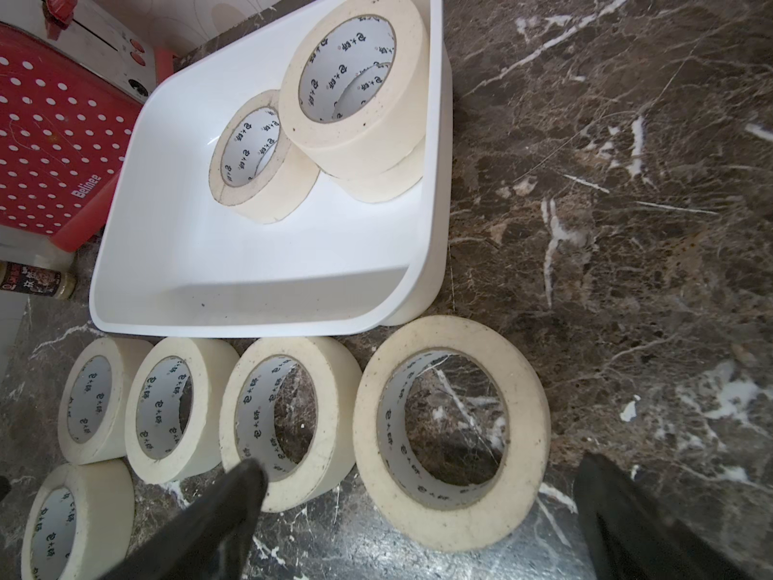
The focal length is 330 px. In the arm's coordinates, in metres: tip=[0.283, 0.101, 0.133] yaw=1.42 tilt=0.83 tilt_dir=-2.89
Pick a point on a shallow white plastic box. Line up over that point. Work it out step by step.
Shallow white plastic box: at (342, 268)
Spot straight below the gripper: (501, 429)
Error right in the picture ≈ -0.128 m
Error up in the picture ≈ 0.114 m
Picture right, in the arm's axes = (cos(yaw), sin(yaw)) = (cos(1.42), sin(1.42)) = (0.150, 0.989)
Picture up, in the arm's axes = (-sin(yaw), cos(yaw)) = (-0.989, 0.150)
Move = error right × picture right + error up × picture up = -0.128 × (0.150, 0.989) + 0.114 × (-0.989, 0.150) = (-0.132, -0.109) m
New position = tip + move = (0.283, 0.101) + (-0.132, -0.109) = (0.151, -0.008) m
Length of the move = √((-0.132)² + (-0.109)²) = 0.171 m
Lined up already (within 0.02 m)? 0.171 ≥ 0.02, so no
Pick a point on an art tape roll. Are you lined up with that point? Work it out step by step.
Art tape roll: at (161, 445)
Spot straight below the gripper: (501, 429)
Error right in the picture ≈ -0.305 m
Error up in the picture ≈ -0.026 m
Picture right, in the arm's axes = (cos(yaw), sin(yaw)) = (cos(1.42), sin(1.42)) = (0.150, 0.989)
Picture up, in the arm's axes = (-sin(yaw), cos(yaw)) = (-0.989, 0.150)
Move = error right × picture right + error up × picture up = -0.305 × (0.150, 0.989) + (-0.026) × (-0.989, 0.150) = (-0.020, -0.306) m
New position = tip + move = (0.283, 0.101) + (-0.020, -0.306) = (0.263, -0.205) m
Length of the move = √((-0.020)² + (-0.306)²) = 0.307 m
Lined up (within 0.02 m)? 0.307 ≥ 0.02, so no
